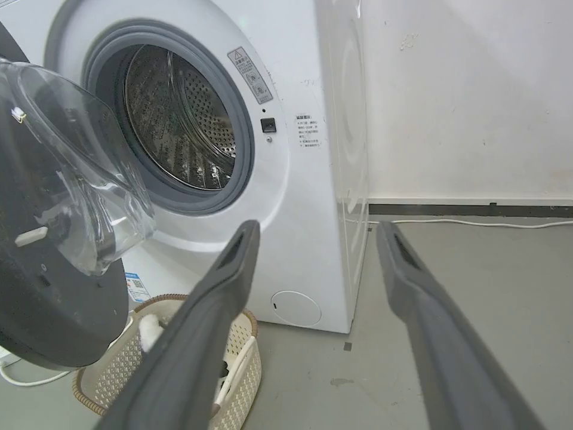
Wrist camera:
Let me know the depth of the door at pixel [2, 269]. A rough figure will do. 23cm
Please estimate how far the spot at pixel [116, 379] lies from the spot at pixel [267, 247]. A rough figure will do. 40cm
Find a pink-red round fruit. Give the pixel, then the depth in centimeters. No pink-red round fruit in this image
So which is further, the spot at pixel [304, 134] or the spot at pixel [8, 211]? The spot at pixel [304, 134]
